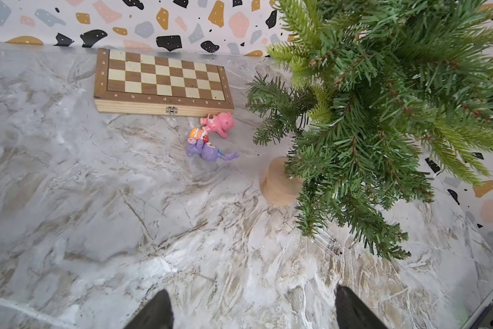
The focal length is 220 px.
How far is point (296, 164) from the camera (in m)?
0.23
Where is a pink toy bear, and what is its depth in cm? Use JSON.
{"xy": [221, 122], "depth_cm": 43.2}
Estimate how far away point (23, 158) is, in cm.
31.1
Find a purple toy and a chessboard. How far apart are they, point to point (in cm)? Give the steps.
Purple toy: at (201, 148), depth ≈ 38.4 cm
Chessboard: at (141, 83), depth ≈ 40.2 cm
Difference in the image plane ≈ 15.7 cm
Depth difference = 40.2 − 38.4 = 1.8 cm
Distance = √(difference in the image plane² + depth difference²) = √(15.7² + 1.8²) = 15.8 cm
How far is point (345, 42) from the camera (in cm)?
18.2
